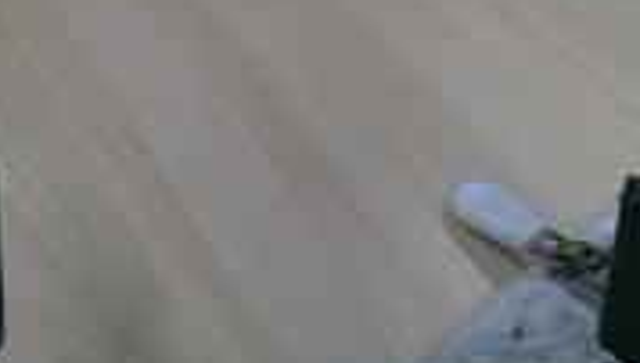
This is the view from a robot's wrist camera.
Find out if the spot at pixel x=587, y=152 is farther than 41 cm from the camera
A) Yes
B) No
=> B)
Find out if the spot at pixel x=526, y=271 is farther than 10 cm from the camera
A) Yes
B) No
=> A)
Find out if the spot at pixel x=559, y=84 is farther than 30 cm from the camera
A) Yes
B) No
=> B)
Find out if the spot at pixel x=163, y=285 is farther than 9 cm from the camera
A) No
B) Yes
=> B)
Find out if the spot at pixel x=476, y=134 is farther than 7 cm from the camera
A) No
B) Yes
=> B)
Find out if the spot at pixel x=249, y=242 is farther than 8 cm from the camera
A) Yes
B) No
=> A)
